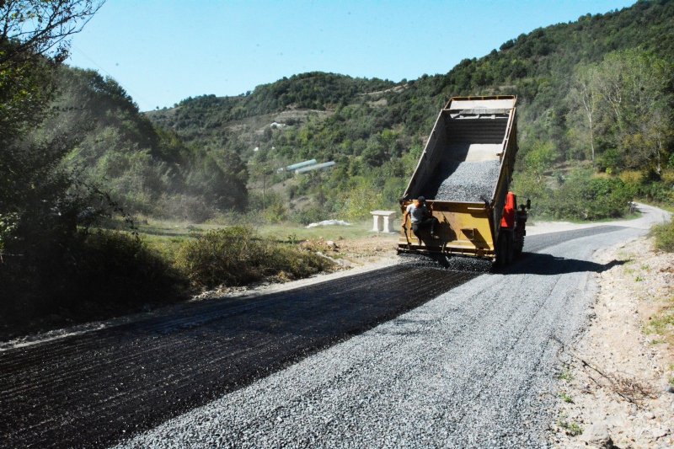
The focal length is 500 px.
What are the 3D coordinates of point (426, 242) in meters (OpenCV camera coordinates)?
(2.17, 0.43, 12.02)

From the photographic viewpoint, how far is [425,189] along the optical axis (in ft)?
41.5

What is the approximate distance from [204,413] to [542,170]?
152 feet

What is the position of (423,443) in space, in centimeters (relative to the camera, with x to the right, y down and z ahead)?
(67, 169, 383)

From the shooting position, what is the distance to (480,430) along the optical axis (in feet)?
13.3

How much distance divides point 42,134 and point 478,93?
72964 millimetres

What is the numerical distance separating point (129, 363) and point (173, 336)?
1.01 metres

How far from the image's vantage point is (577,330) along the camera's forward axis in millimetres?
7062

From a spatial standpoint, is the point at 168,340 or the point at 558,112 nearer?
the point at 168,340

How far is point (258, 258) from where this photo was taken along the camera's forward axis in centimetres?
1110

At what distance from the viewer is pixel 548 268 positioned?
1281cm

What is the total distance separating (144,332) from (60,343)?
958mm

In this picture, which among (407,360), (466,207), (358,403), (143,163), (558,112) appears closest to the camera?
(358,403)

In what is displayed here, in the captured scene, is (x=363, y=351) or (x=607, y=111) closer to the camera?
(x=363, y=351)

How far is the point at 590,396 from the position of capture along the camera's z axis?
4898mm

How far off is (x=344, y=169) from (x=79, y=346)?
5495cm

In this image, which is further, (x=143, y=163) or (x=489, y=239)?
(x=143, y=163)

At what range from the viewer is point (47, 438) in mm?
3734

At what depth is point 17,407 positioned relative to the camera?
13.8 feet

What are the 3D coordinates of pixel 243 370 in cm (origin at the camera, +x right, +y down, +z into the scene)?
(-98, 153, 520)

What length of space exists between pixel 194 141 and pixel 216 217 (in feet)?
98.6

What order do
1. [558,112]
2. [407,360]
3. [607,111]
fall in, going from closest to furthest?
[407,360] < [607,111] < [558,112]

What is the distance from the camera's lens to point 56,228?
7.89 metres
